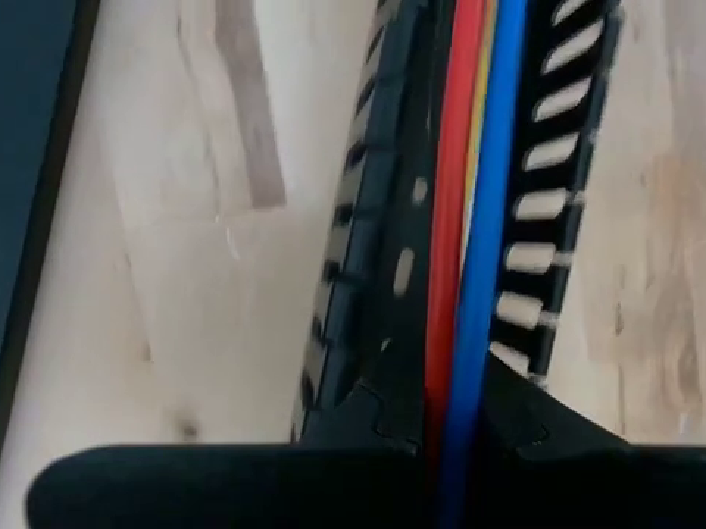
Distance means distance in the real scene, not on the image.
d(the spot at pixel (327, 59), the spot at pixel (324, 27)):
9 millimetres
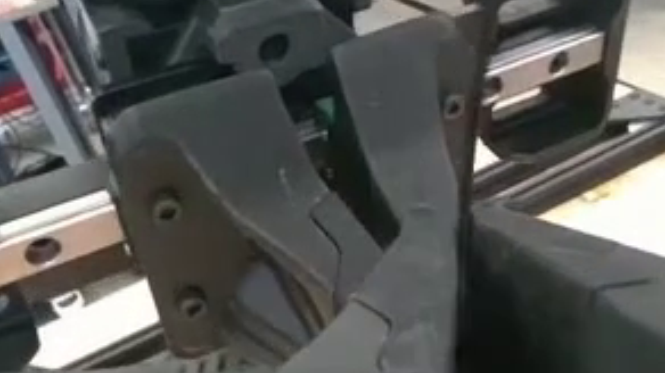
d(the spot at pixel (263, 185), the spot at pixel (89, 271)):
48 millimetres
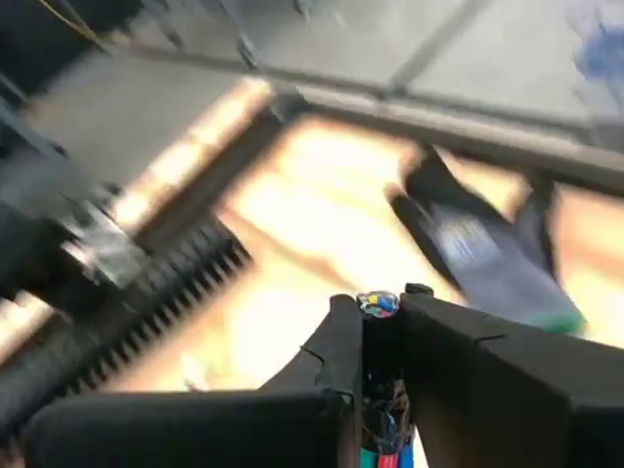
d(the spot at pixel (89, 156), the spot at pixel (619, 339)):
3319 millimetres
